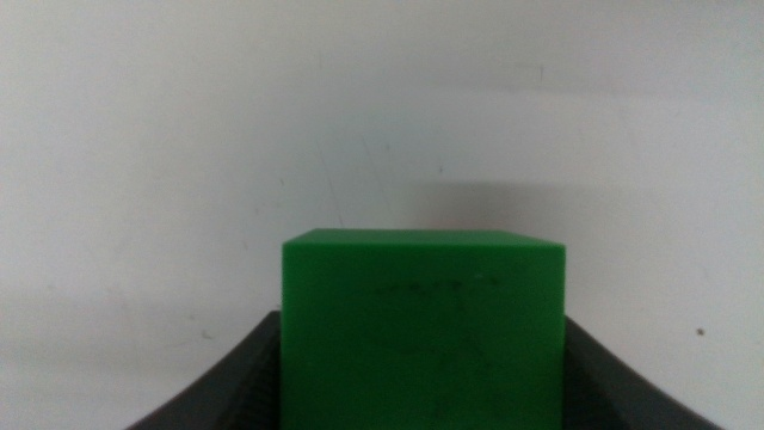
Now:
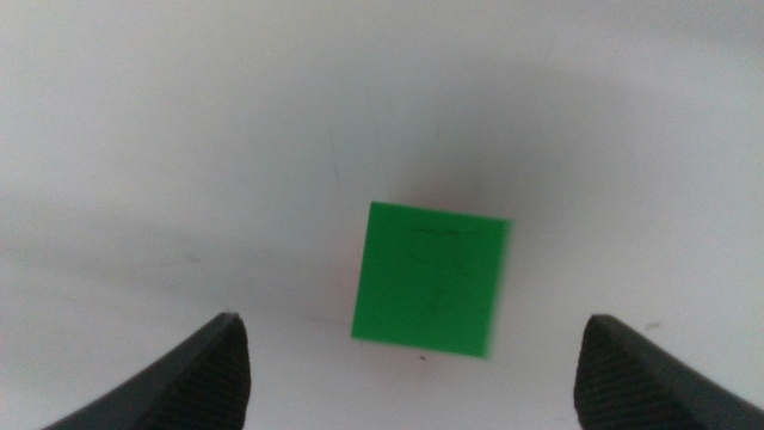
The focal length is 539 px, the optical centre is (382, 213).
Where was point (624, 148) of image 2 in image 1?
[650, 144]
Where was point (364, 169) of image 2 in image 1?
[374, 211]
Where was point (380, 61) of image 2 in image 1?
[372, 93]
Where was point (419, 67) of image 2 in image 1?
[415, 92]
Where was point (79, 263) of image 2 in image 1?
[90, 360]
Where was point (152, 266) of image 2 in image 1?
[167, 351]
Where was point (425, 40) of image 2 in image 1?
[417, 62]
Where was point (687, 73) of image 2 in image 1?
[704, 52]
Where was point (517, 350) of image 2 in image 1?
hidden
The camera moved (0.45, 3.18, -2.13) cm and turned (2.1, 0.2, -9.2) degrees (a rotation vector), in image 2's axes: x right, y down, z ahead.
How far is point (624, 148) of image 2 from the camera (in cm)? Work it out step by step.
In image 1: (650, 144)
Lens distortion: small
Without the rotation = (650, 144) rotated by (-2.1, -0.2, 9.2) degrees = (653, 207)
Disparity in y = 207 - 148 = 59 px
Pixels from centre = 207 - 213 = -6 px
Depth = (focal length · move down - pixels from centre · move ahead) / disparity = (539 · 3.18 - (-6) · (-2.13)) / 59 = (1714.02 - 12.78) / 59 = 1701.24 / 59 = 28.8 cm
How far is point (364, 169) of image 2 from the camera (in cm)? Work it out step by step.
In image 1: (374, 211)
Lens distortion: small
Without the rotation = (374, 211) rotated by (-2.1, -0.2, 9.2) degrees = (371, 229)
Disparity in y = 229 - 169 = 60 px
Pixels from centre = 229 - 213 = 16 px
Depth = (focal length · move down - pixels from centre · move ahead) / disparity = (539 · 3.18 - 16 · (-2.13)) / 60 = (1714.02 - (-34.08)) / 60 = 1748.1 / 60 = 29.1 cm
